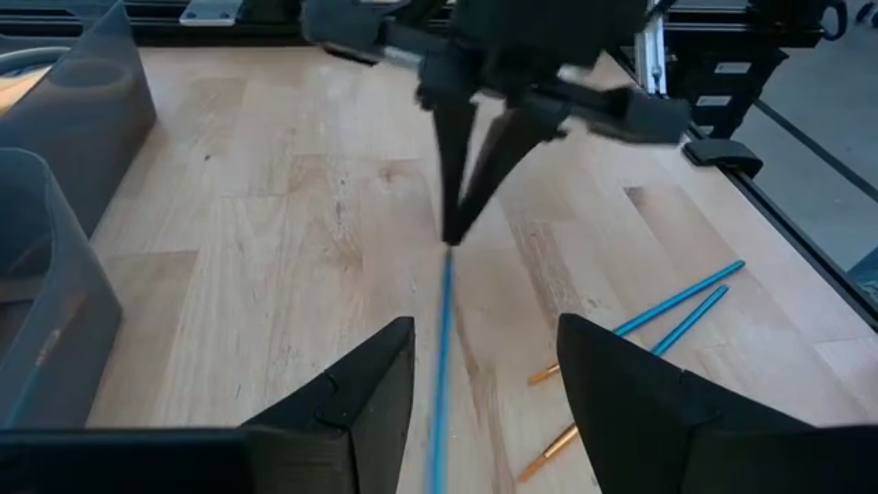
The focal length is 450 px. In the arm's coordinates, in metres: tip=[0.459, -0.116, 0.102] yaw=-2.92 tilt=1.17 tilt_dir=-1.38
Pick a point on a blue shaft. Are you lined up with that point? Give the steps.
Blue shaft: at (703, 286)
Going straight down, the gripper lands at: (449, 482)
Offset right in the picture ≈ 0.149 m
Offset up in the picture ≈ 0.109 m
Picture right, in the arm's axes = (cos(yaw), sin(yaw)) = (cos(-2.92), sin(-2.92)) = (-0.976, -0.220)
Picture up, in the arm's axes = (-sin(yaw), cos(yaw)) = (0.220, -0.976)
Move = offset right × picture right + offset up × picture up = 0.149 × (-0.976, -0.220) + 0.109 × (0.220, -0.976) = (-0.121, -0.139) m
Target = tip + move = (0.459, -0.116) + (-0.121, -0.139) = (0.338, -0.255) m
Length of the move = √((-0.121)² + (-0.139)²) = 0.184 m
Lined up (within 0.02 m)? 0.184 ≥ 0.02, so no
